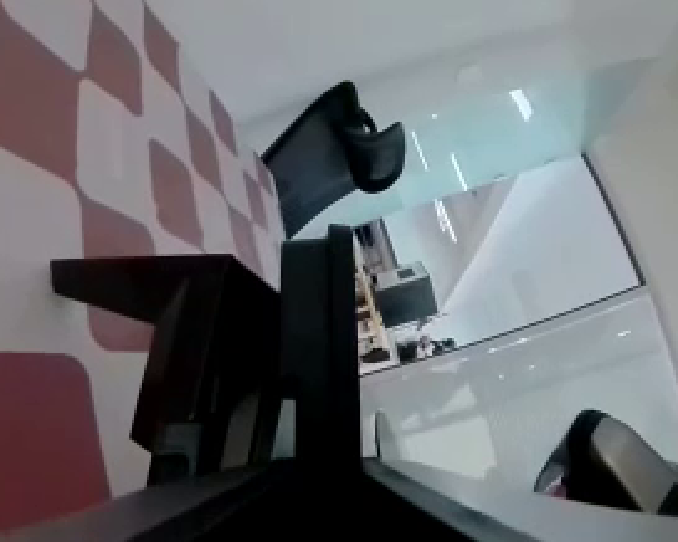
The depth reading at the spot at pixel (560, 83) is 146 centimetres.
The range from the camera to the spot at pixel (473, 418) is 193 centimetres.
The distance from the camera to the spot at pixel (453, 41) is 116 centimetres.
